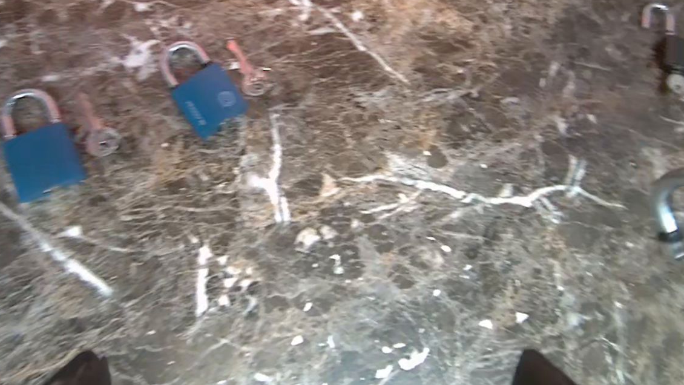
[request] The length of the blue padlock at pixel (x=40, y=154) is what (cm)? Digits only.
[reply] 6.5
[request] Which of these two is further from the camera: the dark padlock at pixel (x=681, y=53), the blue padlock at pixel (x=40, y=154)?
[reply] dark padlock
